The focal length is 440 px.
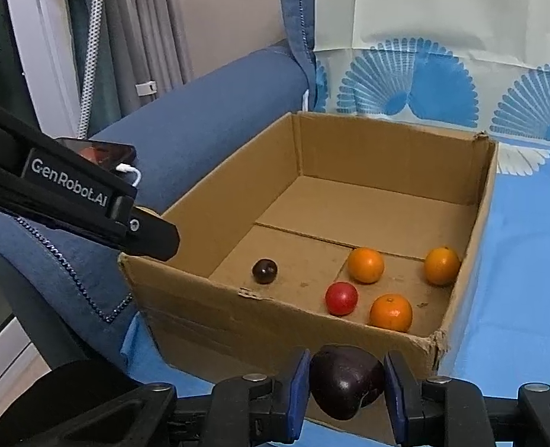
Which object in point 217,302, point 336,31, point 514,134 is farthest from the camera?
point 336,31

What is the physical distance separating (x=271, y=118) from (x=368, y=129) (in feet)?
0.66

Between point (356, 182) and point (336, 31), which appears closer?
point (356, 182)

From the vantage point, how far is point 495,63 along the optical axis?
2.191ft

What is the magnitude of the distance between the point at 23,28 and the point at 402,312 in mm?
1193

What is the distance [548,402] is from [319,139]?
1.816ft

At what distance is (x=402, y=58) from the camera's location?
2.425 feet

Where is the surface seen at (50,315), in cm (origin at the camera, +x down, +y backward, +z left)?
(8.5, -39.6, 22.7)

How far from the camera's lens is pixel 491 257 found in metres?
0.49

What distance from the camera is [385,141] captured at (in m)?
0.56

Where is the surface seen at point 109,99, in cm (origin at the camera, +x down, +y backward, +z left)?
(-29.5, -98.2, 40.1)

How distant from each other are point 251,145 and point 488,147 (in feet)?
0.93

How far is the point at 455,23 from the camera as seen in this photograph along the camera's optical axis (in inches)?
26.57

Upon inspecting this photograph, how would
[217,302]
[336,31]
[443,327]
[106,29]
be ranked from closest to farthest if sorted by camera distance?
[443,327] < [217,302] < [336,31] < [106,29]

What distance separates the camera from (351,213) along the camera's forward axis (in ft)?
1.84

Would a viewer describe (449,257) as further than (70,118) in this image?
No

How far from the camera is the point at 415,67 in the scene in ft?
2.42

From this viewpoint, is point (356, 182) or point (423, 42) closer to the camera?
point (356, 182)

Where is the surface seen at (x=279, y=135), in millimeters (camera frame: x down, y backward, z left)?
(-117, -583, -4)

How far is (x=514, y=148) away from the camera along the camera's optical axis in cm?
65.4

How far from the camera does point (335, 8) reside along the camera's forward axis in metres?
0.76

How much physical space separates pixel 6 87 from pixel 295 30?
1.25 meters

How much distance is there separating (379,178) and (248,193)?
18.1 centimetres
